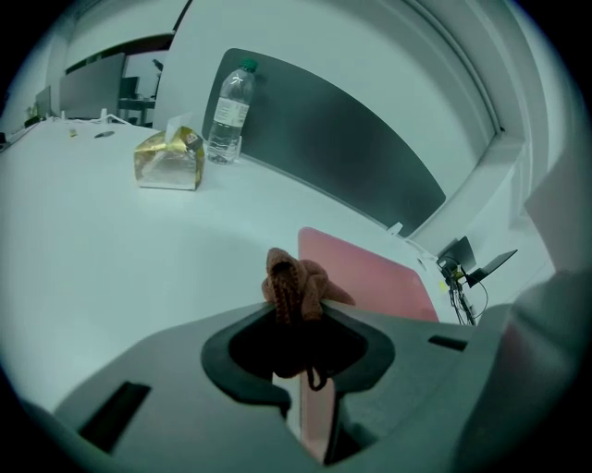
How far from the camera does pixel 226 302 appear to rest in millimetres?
115

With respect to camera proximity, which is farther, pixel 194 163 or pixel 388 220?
pixel 388 220

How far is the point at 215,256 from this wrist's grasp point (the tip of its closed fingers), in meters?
0.105

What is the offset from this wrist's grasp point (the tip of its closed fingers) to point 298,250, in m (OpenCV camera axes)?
(-0.004, -0.032, 0.091)

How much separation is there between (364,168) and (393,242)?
0.925ft

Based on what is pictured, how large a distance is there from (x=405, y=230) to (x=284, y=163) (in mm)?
515

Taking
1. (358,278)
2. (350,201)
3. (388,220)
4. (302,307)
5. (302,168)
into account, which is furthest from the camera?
(388,220)

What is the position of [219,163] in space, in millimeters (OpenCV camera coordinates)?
(-167, -159, 266)

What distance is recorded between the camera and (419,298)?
27.5 cm

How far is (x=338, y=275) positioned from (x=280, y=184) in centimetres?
23.9

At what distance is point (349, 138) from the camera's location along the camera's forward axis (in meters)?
0.283

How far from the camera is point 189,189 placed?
177mm

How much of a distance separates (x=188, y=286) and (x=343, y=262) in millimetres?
219

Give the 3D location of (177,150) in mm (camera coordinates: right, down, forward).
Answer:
(-155, -113, 133)

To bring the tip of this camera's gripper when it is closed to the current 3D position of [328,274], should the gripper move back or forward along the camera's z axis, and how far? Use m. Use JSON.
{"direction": "forward", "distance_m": 0.086}

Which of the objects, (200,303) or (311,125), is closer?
(200,303)

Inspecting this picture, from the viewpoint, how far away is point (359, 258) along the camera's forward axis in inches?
10.36

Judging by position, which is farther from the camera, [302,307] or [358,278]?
[358,278]

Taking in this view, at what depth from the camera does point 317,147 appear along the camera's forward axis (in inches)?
12.01

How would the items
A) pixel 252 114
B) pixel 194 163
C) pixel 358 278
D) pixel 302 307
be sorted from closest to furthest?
pixel 302 307, pixel 194 163, pixel 358 278, pixel 252 114

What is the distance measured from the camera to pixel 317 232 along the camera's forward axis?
255 mm

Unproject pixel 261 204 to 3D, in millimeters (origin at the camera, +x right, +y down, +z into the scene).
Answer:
(-60, -55, 235)

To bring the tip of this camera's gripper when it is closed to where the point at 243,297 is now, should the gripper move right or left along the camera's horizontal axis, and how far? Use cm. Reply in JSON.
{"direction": "left", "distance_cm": 5.9}

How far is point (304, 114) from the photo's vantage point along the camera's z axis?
0.827 ft

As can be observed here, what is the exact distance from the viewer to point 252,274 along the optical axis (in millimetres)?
146

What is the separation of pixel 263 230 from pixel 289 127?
25.6 cm

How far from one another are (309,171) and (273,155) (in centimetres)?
10.2
